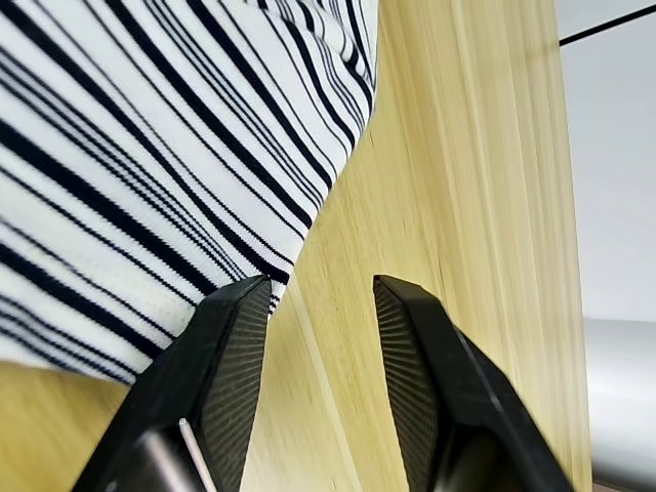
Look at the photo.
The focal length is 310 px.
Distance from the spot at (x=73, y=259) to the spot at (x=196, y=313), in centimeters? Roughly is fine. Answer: Just about 3 cm.
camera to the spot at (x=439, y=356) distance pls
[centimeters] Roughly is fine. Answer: It's 6 cm away.
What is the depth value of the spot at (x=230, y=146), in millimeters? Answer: Roughly 100 mm from the viewpoint.
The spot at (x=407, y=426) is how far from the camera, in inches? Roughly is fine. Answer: Around 3 in.
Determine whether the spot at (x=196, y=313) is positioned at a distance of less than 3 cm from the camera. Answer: no
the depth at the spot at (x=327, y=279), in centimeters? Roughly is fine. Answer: Roughly 14 cm from the viewpoint.
